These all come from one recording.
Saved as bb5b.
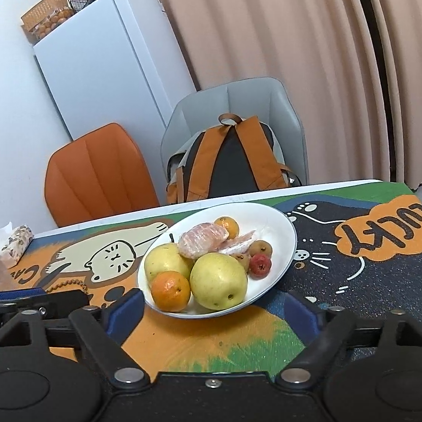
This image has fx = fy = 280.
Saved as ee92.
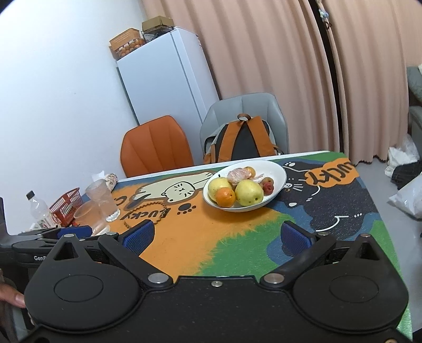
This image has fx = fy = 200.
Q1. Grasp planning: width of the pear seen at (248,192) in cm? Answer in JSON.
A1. {"estimate_cm": 5.6}

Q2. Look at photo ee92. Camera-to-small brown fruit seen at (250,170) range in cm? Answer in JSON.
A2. {"estimate_cm": 50.5}

